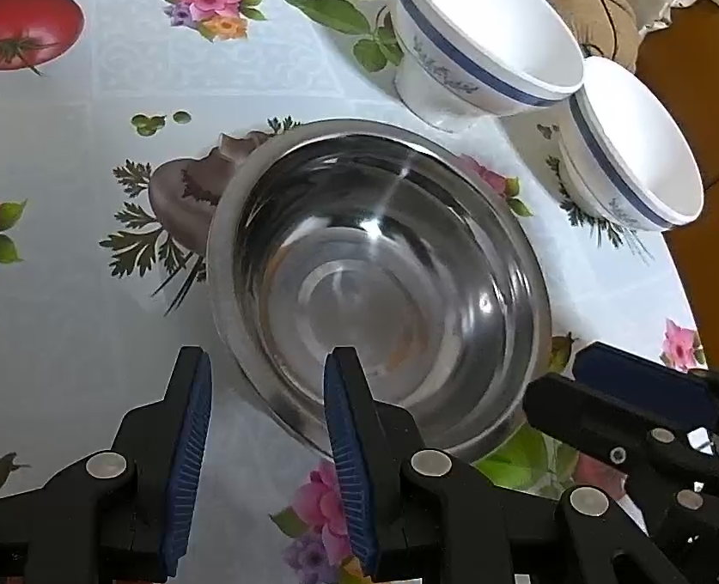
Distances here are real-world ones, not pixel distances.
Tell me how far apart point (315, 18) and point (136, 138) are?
141mm

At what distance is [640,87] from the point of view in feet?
0.96

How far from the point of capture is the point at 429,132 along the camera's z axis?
0.27m

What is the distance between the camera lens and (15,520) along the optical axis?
63 mm

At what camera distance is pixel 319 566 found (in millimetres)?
163

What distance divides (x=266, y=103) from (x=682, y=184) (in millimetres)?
258

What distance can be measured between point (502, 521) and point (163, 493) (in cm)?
5.0

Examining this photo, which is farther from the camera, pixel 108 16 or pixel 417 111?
pixel 417 111

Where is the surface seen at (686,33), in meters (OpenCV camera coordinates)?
(0.647, -0.447, 0.772)

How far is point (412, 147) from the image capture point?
18.4cm

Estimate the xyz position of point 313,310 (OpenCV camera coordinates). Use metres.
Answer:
(-0.015, 0.006, 0.176)

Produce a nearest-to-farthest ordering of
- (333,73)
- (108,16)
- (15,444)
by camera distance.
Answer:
(15,444), (108,16), (333,73)

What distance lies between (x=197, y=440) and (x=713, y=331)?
3.570ft

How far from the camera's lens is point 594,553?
6.3 cm

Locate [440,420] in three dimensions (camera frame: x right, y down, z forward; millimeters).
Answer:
(28, 43, 174)

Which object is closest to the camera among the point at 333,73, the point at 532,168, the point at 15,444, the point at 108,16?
the point at 15,444

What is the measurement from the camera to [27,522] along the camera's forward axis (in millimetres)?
63

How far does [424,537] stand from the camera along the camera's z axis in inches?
2.83

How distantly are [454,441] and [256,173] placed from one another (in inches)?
4.09

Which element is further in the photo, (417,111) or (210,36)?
(417,111)

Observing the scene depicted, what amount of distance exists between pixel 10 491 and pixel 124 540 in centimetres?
10.0

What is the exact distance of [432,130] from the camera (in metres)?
0.27

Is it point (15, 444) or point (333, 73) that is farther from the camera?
point (333, 73)
